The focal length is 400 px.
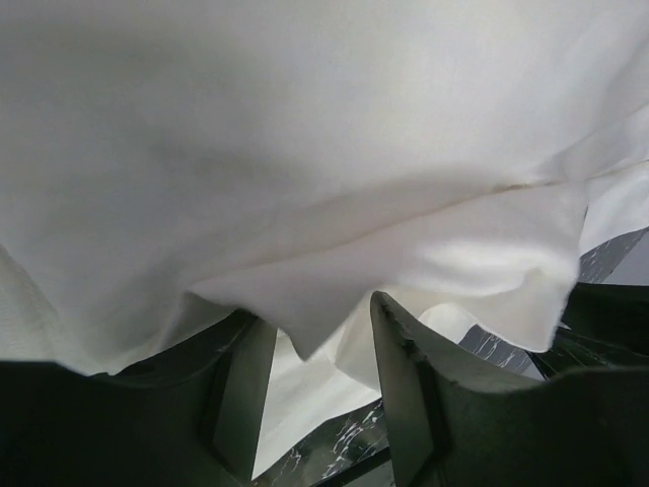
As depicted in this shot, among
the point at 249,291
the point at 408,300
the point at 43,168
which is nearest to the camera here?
the point at 43,168

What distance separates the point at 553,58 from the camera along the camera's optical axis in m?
0.163

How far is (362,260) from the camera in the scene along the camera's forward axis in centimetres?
14.0

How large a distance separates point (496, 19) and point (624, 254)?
0.706m

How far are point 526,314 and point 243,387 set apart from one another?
18.5 centimetres

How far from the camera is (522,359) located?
0.665 metres

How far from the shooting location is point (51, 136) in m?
0.073

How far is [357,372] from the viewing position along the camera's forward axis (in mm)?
177

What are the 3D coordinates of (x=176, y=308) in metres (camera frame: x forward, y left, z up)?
(0.109, 0.041, -0.017)

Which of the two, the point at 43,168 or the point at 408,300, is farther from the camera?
the point at 408,300

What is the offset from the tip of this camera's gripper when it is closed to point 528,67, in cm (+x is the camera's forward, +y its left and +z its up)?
(0.7, -8.3, 9.1)

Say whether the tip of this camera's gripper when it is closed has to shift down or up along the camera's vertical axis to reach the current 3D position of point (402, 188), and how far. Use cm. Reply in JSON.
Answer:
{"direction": "up", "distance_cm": 4.1}

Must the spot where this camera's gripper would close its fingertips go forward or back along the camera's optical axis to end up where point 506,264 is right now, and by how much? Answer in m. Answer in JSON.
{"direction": "forward", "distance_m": 0.044}

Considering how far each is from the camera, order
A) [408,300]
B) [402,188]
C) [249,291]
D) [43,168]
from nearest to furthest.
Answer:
[43,168] < [249,291] < [402,188] < [408,300]

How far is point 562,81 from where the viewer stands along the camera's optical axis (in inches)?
7.06

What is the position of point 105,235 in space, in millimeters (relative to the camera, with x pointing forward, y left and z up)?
(89, 50, 3)

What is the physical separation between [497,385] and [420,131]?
0.096m

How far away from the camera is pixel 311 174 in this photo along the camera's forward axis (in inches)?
4.59

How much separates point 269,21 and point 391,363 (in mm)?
91

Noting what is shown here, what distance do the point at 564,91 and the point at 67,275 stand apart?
21.3cm

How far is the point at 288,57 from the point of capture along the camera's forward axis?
9.2 centimetres

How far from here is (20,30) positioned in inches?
2.41

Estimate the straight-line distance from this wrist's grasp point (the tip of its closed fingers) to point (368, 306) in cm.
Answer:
1.9

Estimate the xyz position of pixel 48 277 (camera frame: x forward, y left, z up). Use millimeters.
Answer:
(87, 62, -7)

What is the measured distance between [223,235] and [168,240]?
1.5cm

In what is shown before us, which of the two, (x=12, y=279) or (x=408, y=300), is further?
(x=408, y=300)

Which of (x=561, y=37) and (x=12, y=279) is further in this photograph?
(x=561, y=37)
